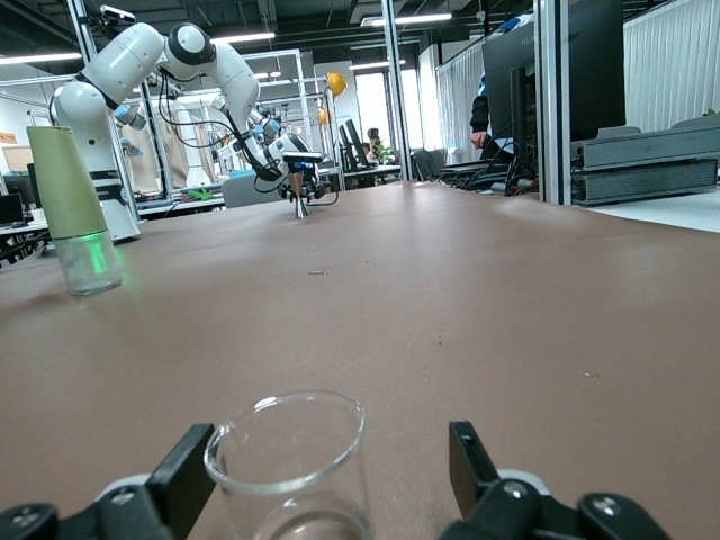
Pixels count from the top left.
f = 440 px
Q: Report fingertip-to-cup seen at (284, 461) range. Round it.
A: The cup seen at (284, 461) is 2 cm away.
